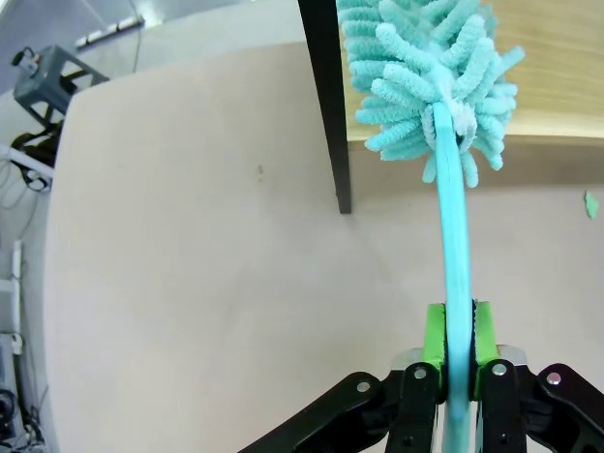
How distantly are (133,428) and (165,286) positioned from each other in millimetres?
151

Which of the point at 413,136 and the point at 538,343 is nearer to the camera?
the point at 413,136

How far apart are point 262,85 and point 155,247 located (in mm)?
209

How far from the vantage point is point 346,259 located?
334 millimetres

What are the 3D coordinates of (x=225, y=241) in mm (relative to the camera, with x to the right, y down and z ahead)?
(-74, 14, 329)

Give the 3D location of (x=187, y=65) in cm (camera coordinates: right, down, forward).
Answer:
(-13.7, -19.4, 37.4)

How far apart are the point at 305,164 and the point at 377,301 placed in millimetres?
155

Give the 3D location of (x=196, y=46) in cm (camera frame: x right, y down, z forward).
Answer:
(-45.8, -78.6, 134.6)

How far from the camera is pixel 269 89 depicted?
36.9 cm

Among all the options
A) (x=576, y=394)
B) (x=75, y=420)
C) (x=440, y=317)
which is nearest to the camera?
(x=576, y=394)

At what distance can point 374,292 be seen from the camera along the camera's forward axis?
12.95 inches

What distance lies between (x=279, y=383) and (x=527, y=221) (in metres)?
0.335

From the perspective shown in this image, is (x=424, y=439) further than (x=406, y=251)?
No

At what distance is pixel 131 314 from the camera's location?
1.004 ft

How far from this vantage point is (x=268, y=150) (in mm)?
353

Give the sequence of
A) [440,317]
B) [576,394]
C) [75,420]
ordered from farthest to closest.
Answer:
[75,420] > [440,317] > [576,394]

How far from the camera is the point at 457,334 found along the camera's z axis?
118 millimetres

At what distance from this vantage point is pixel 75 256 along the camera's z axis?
31.3cm

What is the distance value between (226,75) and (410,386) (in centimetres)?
37.4

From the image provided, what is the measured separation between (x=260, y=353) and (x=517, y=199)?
1.105 feet

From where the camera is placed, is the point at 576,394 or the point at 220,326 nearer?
the point at 576,394

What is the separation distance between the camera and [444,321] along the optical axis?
0.420 feet

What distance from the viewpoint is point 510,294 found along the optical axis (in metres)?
0.338
